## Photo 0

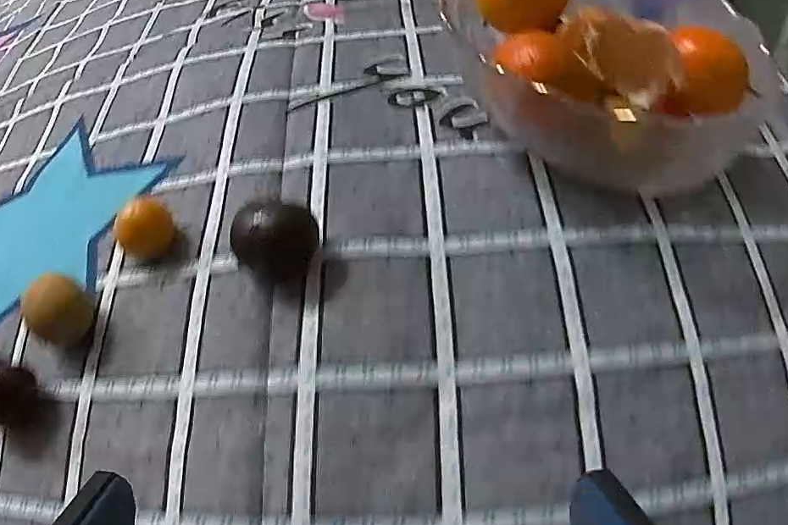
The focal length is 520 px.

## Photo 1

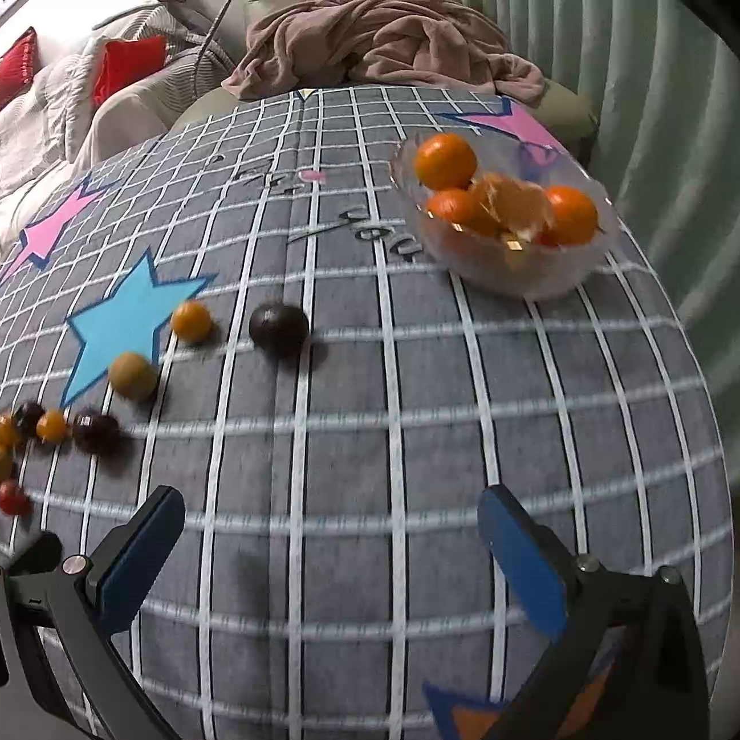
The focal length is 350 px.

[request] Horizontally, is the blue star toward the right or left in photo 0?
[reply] left
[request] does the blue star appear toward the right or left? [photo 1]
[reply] left
